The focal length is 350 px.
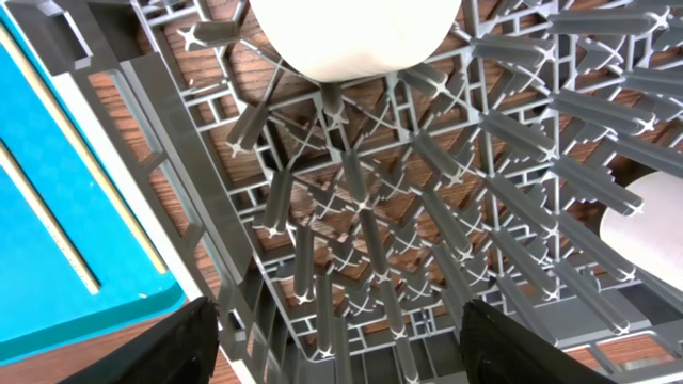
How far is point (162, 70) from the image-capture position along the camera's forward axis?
21.9cm

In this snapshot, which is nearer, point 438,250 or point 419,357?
point 438,250

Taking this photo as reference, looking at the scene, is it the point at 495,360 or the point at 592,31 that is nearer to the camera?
the point at 495,360

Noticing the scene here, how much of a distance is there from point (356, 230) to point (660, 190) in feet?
0.734

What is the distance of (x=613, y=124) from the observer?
19.9 cm

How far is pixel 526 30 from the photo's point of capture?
22.9cm

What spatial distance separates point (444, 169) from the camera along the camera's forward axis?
0.192 m

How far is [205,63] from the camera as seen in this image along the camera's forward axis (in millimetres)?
238

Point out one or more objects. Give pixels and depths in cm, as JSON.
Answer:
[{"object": "white bowl", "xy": [358, 31], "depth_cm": 13.0}]

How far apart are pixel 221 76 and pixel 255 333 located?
189mm

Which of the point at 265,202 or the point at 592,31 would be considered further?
the point at 265,202

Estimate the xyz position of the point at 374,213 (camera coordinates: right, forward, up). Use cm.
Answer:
(2.8, 27.3, -1.9)

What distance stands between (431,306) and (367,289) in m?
0.069

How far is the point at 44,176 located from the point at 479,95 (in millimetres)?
335

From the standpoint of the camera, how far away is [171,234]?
0.187m

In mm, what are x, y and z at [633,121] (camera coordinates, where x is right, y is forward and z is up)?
(158, 184, 37)

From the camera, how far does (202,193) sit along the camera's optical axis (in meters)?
0.227

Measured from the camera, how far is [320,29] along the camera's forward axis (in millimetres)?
133
